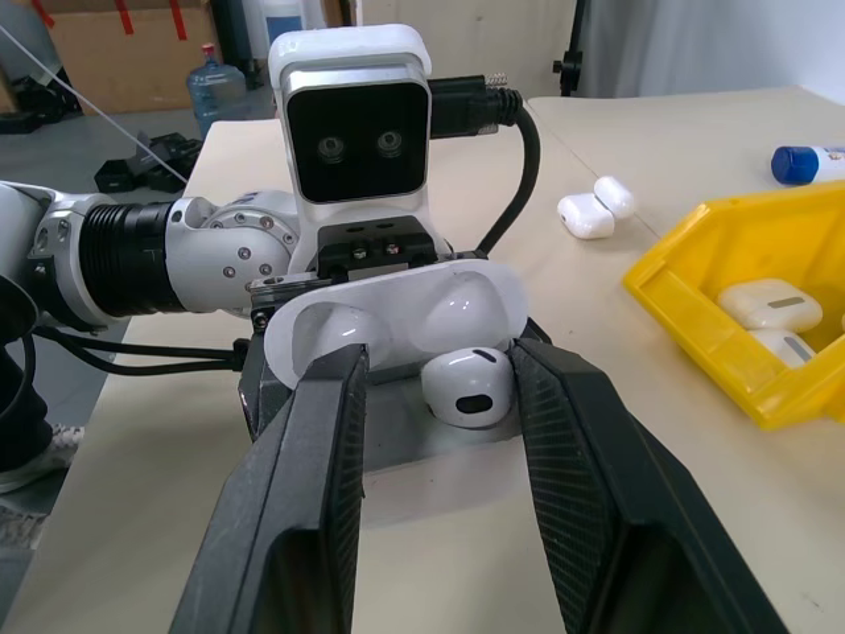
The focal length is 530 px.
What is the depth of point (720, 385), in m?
0.27
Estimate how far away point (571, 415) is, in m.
0.07
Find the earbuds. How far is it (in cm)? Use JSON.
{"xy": [465, 387], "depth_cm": 9.9}
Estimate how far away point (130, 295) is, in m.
0.24
